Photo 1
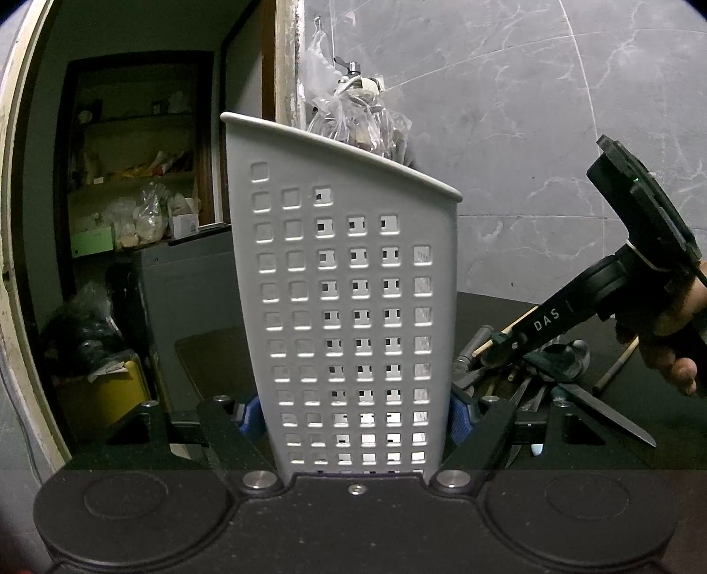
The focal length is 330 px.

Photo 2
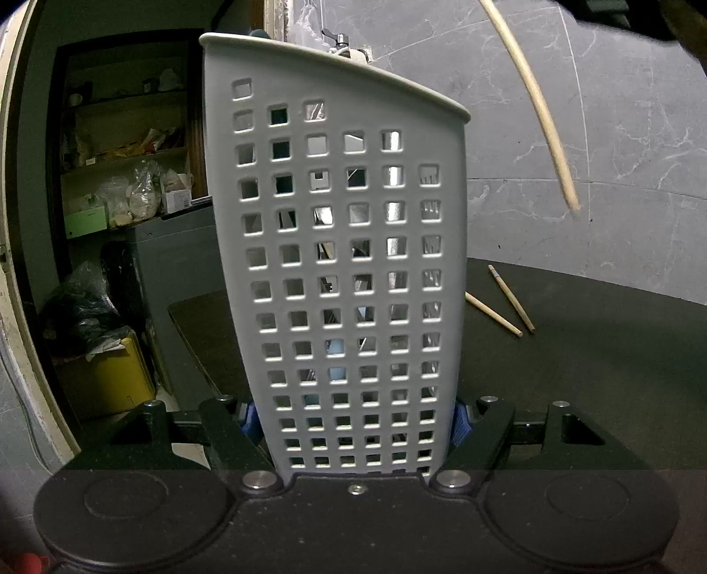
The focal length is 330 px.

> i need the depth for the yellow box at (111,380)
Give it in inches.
It's roughly 47 inches from the lens.
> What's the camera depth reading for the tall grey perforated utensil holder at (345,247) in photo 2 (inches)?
Approximately 3 inches.
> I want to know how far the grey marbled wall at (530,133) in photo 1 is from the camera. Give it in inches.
Estimated at 17 inches.
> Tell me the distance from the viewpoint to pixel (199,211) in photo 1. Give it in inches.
I'd estimate 67 inches.
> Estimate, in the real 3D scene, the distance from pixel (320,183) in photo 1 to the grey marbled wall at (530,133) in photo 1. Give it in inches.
They're about 20 inches apart.
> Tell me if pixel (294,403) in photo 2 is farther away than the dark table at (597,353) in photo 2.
No
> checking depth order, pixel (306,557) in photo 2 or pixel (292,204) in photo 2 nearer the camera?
It's pixel (306,557) in photo 2.
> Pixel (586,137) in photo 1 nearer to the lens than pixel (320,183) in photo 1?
No
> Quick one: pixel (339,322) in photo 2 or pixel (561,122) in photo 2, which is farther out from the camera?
Looks like pixel (561,122) in photo 2.
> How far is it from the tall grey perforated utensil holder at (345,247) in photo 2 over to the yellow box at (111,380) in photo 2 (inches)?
Around 64 inches.
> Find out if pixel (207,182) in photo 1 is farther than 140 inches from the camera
No
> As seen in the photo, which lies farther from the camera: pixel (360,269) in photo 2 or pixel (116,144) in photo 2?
It's pixel (116,144) in photo 2.
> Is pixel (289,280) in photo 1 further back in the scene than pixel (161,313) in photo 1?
No
